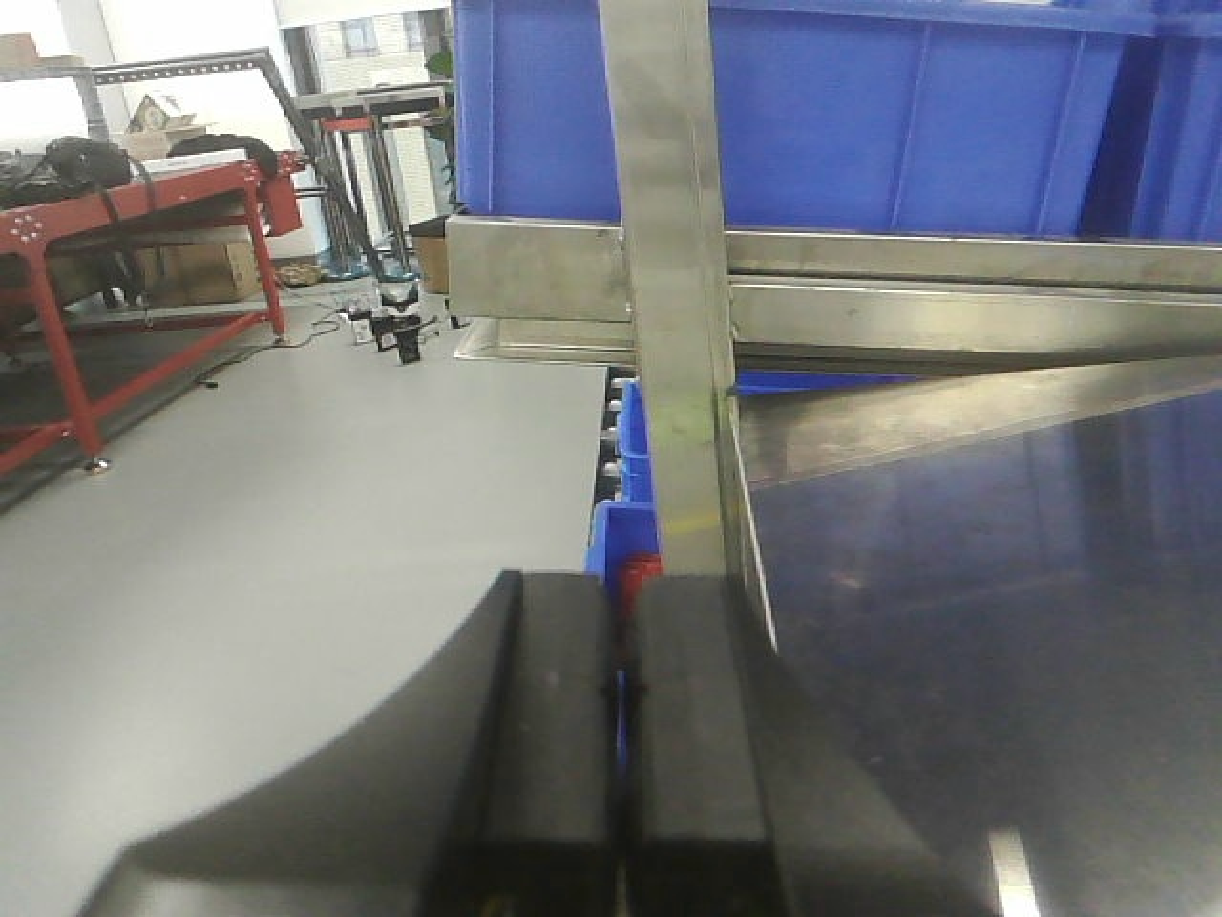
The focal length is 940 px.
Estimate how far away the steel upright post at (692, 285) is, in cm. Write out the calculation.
Real size ≈ 6.2 cm
Endpoints: (631, 291), (728, 282)
Size in pixels = √((728 − 631)² + (291 − 282)²) = 97 px
Distance from the camera = focal length × real size ÷ size in pixels = 940 × 6.2 ÷ 97 = 60.1 cm
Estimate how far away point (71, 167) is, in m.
2.658
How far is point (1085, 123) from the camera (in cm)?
64.2
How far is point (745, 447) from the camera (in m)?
0.534
